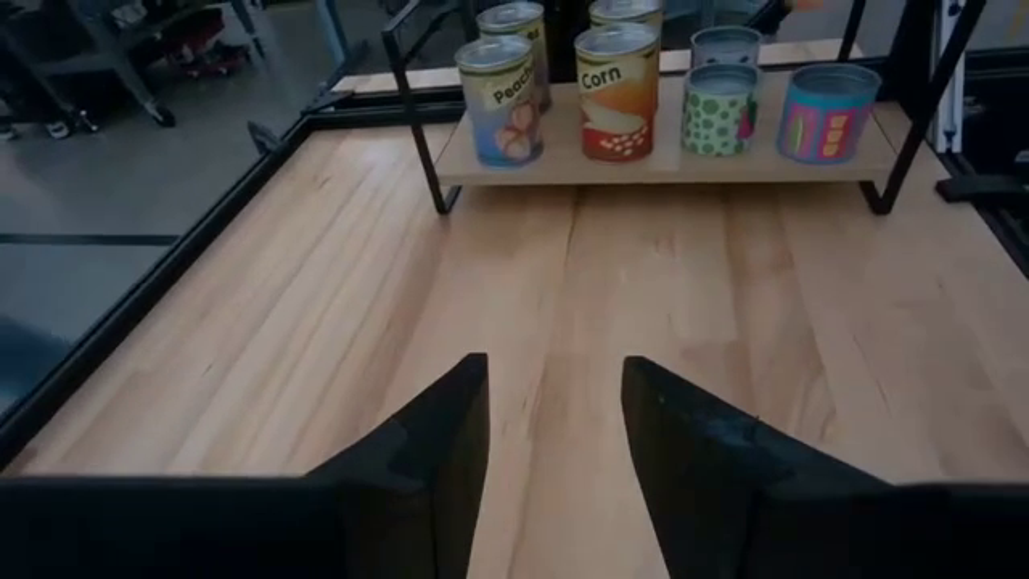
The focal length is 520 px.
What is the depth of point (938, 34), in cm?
51.5
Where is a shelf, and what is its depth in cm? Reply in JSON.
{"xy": [660, 161], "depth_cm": 47.2}
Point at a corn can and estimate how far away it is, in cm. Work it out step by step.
Pixel: (619, 92)
Edge pixels: (579, 92), (656, 92)
Apparent size = 656 - 579 = 77 px
True size ≈ 6.6 cm
Depth = focal length × true size / apparent size = 520 × 6.6 / 77 = 44.6 cm
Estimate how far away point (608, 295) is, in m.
0.427
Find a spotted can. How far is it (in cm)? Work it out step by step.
Pixel: (719, 110)
Edge pixels: (717, 154), (723, 63)
Apparent size = √((723 - 717)² + (154 - 63)²) = 91 px
True size ≈ 8.0 cm
Depth = focal length × true size / apparent size = 520 × 8.0 / 91 = 45.7 cm
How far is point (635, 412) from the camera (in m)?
0.097
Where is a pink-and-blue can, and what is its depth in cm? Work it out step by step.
Pixel: (832, 111)
Edge pixels: (819, 162), (837, 63)
Apparent size = √((837 - 819)² + (162 - 63)²) = 101 px
True size ≈ 7.9 cm
Depth = focal length × true size / apparent size = 520 × 7.9 / 101 = 40.7 cm
